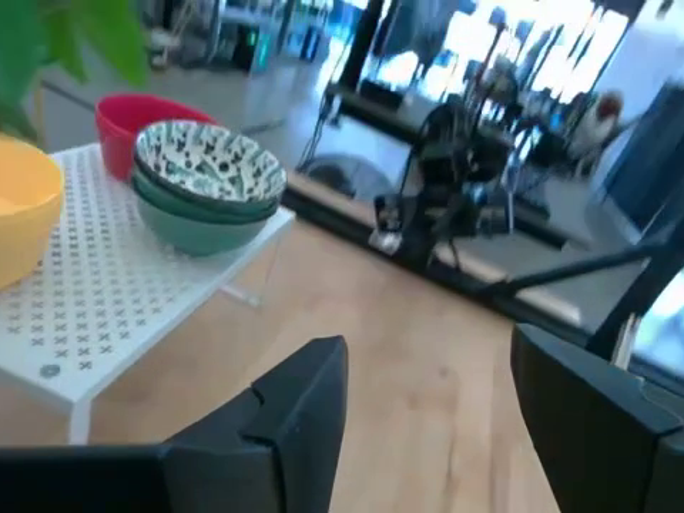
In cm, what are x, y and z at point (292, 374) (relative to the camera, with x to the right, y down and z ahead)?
(-0.8, 2.0, 8.1)

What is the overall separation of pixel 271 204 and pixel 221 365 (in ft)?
0.688

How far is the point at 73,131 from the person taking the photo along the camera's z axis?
260.0cm

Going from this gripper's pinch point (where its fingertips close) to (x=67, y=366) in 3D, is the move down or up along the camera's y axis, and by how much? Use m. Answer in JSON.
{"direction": "down", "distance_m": 0.043}

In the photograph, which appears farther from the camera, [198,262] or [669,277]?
[669,277]

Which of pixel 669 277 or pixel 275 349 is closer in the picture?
pixel 275 349

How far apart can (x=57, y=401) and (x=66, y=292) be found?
0.087m

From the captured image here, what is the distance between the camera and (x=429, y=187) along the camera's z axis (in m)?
0.603

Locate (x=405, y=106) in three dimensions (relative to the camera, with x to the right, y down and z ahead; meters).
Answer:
(0.170, -0.399, 1.217)

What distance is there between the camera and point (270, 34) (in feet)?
16.403

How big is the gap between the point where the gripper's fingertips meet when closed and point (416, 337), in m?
0.549

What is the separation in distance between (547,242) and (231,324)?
2.925ft

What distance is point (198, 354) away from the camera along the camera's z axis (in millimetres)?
494

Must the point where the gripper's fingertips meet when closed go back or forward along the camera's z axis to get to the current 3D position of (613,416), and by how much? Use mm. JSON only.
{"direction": "back", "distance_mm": 45}

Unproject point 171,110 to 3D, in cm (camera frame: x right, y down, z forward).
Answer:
(-18.2, -15.7, 51.3)

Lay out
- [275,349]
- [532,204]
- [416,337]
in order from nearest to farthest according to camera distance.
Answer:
[275,349] < [416,337] < [532,204]

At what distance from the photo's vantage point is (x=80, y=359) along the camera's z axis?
28.2cm

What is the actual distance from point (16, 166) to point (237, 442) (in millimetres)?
351

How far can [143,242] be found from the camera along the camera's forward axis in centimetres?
39.4

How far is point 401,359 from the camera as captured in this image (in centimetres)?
59.0

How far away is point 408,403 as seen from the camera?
0.526 m

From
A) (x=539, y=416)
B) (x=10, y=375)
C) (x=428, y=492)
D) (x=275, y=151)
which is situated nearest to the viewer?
(x=539, y=416)

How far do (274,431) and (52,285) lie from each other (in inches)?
12.56

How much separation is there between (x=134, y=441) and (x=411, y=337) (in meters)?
0.365

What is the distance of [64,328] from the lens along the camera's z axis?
0.297 meters

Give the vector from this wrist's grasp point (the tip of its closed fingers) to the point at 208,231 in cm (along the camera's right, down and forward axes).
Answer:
(-11.8, -3.9, 24.4)

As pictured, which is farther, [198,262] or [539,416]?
[198,262]
